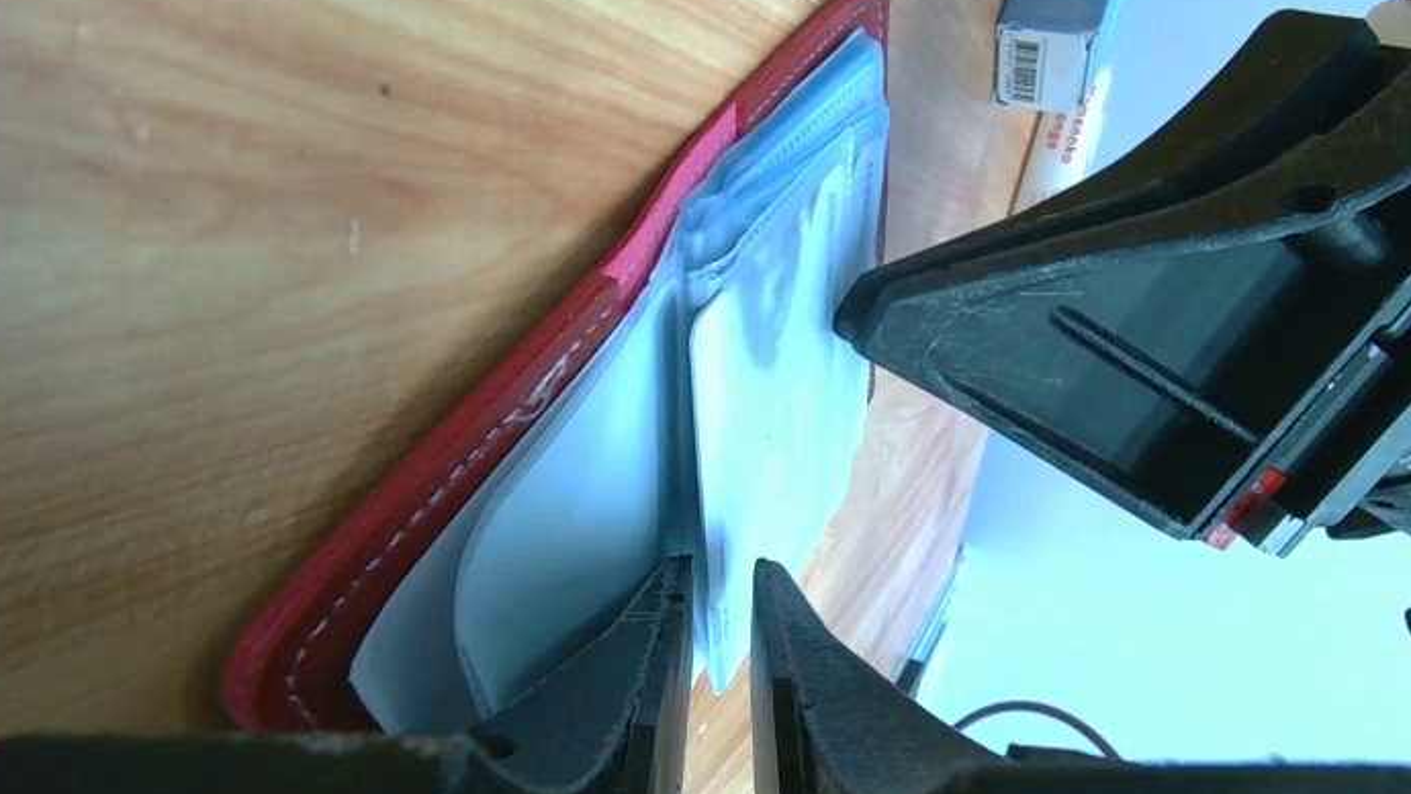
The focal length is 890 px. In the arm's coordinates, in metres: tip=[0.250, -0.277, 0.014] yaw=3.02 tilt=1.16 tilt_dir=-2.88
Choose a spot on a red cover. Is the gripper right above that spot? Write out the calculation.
Red cover: pixel (285, 680)
Where the gripper would land: (717, 573)
Error right in the picture ≈ -0.073 m
Error up in the picture ≈ 0.036 m (measured parallel to the ground, though from here the point appears below the landing spot)
Picture right, in the arm's axes = (cos(yaw), sin(yaw)) = (cos(3.02), sin(3.02)) = (-0.993, 0.121)
Picture up, in the arm's axes = (-sin(yaw), cos(yaw)) = (-0.121, -0.993)
Move = error right × picture right + error up × picture up = -0.073 × (-0.993, 0.121) + 0.036 × (-0.121, -0.993) = (0.068, -0.045) m
Target = tip + move = (0.250, -0.277) + (0.068, -0.045) = (0.318, -0.322) m
Distance to move = √(0.068² + (-0.045)²) = 0.082 m
Lined up (within 0.02 m)? 0.082 ≥ 0.02, so no
